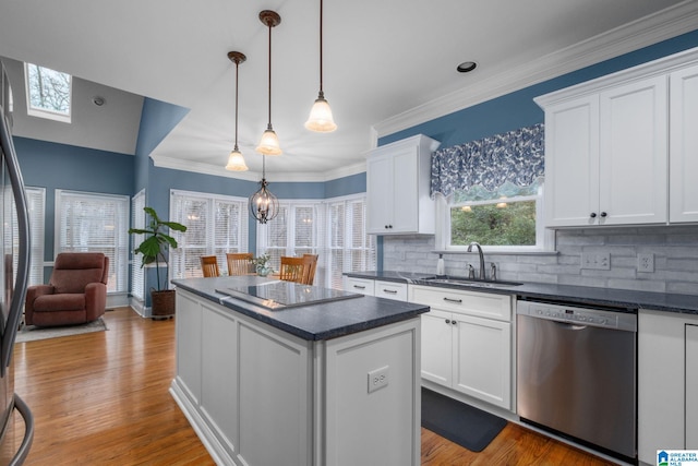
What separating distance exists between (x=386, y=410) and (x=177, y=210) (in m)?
5.47

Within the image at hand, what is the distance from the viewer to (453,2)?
2014mm

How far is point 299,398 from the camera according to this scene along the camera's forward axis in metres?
1.27

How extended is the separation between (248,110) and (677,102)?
359 centimetres

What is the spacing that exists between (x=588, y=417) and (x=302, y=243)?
18.3 feet

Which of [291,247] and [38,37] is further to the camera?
[291,247]

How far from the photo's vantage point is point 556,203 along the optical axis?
2.35m

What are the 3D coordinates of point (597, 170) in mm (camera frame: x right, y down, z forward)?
(1661, -416, 2170)

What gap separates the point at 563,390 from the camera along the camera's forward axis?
2.01 meters

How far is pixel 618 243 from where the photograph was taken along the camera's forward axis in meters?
2.27

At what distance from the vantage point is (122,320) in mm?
5152

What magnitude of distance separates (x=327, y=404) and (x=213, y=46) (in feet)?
8.56

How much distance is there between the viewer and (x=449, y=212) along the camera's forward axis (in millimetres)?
3359

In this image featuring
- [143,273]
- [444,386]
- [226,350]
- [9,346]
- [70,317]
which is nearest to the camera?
[9,346]

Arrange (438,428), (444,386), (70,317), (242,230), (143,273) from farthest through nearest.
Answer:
1. (242,230)
2. (143,273)
3. (70,317)
4. (444,386)
5. (438,428)

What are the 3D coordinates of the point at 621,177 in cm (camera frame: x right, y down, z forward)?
(174, -36, 208)

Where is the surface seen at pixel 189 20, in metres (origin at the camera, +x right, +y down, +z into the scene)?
(-1.08, -1.44, 2.20)

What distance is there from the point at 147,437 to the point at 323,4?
9.85 ft

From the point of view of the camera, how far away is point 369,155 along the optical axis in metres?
3.71

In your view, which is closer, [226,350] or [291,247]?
[226,350]

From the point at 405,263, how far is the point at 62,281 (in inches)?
203

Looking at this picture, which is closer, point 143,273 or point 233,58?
point 233,58

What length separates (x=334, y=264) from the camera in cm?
655
